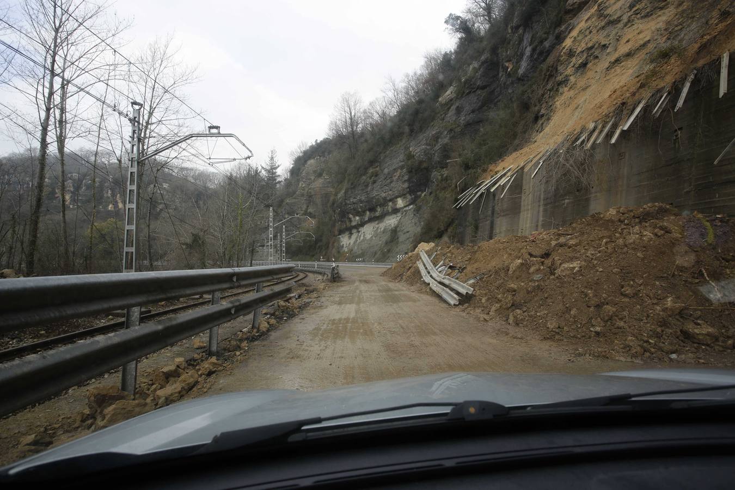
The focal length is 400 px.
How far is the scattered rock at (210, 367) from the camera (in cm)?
464.1
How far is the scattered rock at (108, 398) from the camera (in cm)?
324.2
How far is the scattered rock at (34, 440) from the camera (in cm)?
282.6
